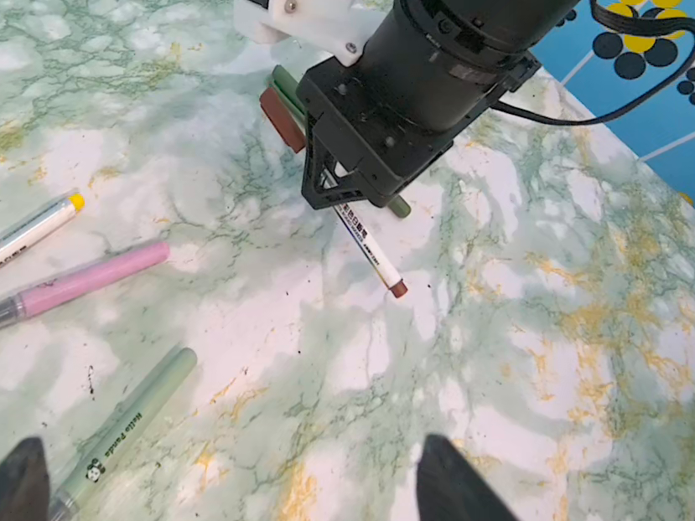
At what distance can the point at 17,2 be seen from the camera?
31.3 cm

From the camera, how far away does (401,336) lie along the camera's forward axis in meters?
0.366

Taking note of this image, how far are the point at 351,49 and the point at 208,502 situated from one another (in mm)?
211

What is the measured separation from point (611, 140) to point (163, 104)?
0.463m

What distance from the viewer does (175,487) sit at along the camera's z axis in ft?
0.852

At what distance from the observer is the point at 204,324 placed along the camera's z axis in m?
0.298

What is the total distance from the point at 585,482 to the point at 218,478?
225mm

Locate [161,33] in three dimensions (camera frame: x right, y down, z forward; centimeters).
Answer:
(-13.2, -15.3, 36.9)

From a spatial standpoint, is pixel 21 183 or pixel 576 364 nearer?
pixel 21 183

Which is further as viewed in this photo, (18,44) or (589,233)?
(589,233)

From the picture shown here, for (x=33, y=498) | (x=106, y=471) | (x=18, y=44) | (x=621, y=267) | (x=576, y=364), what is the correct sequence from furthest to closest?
(x=621, y=267), (x=576, y=364), (x=18, y=44), (x=106, y=471), (x=33, y=498)

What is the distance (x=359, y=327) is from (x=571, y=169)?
0.986 ft

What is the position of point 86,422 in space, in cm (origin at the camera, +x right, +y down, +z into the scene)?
(-11.7, 6.8, 24.9)

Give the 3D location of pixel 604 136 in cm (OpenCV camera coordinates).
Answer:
(24.6, -12.2, 61.8)

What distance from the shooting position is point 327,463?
306mm

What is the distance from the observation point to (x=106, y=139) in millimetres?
310

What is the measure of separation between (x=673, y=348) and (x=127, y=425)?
413mm

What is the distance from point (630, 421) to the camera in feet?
1.428

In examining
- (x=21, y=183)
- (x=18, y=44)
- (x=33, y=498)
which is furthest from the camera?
(x=18, y=44)

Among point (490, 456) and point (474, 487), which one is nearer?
point (474, 487)

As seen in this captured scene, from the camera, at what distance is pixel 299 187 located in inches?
14.72

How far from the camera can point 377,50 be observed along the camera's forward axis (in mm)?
262

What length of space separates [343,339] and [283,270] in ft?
0.160
